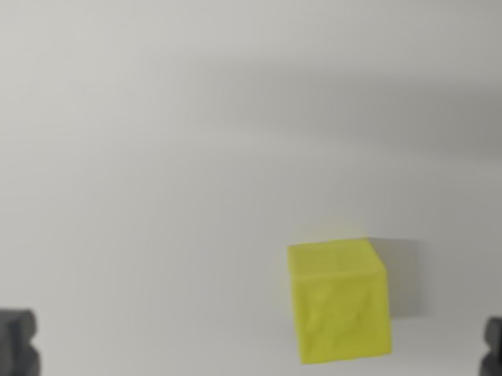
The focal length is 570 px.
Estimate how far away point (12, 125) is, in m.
0.348
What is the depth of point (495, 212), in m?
0.367
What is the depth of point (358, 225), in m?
0.367
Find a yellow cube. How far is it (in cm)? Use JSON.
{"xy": [340, 283], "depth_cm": 32.1}
